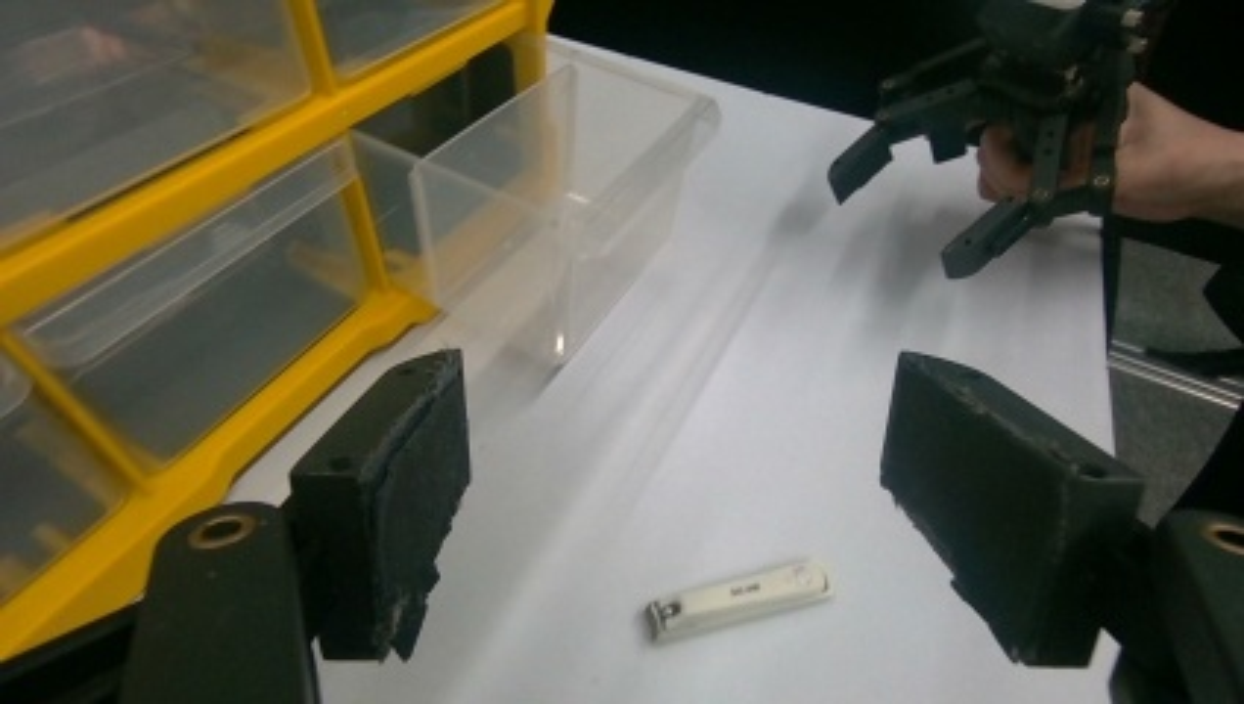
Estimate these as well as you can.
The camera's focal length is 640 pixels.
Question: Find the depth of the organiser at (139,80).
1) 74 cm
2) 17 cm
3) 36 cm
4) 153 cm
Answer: 2

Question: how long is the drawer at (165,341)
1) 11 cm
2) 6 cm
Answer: 1

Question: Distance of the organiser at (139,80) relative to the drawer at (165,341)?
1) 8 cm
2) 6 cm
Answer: 1

